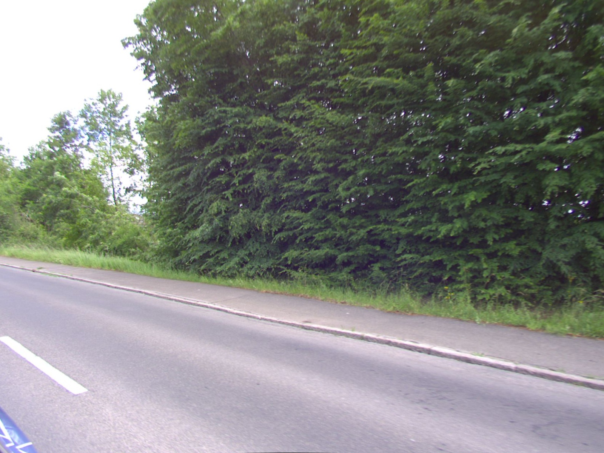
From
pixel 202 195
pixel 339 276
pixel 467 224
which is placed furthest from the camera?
pixel 202 195

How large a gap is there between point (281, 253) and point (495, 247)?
6.32 m

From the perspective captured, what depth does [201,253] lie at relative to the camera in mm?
12572

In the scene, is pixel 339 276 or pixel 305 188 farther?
pixel 305 188

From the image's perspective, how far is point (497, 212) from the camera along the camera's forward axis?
765 centimetres

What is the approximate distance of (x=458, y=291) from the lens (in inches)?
327

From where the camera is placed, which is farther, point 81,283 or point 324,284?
point 81,283

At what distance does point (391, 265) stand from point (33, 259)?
75.1ft

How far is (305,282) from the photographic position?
38.4 feet

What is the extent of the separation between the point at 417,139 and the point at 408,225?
207 cm

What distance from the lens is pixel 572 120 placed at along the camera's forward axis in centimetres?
676

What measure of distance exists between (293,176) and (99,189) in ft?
59.0

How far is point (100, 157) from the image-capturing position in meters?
27.0

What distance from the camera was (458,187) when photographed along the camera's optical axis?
26.0 feet

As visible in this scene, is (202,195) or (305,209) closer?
(305,209)

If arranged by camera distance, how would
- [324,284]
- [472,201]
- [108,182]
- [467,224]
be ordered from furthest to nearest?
[108,182] > [324,284] > [467,224] > [472,201]

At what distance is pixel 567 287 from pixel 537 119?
3.37 m

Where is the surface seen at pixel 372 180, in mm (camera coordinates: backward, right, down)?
(-10331, 1904, -1228)

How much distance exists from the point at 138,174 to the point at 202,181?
16.4 metres

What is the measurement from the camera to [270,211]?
1179 cm

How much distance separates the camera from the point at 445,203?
8.84m

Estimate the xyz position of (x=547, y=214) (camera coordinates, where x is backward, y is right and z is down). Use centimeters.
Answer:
(-768, 492, -22)

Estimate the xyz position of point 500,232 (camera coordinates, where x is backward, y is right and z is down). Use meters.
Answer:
(-7.80, 4.05, 0.12)
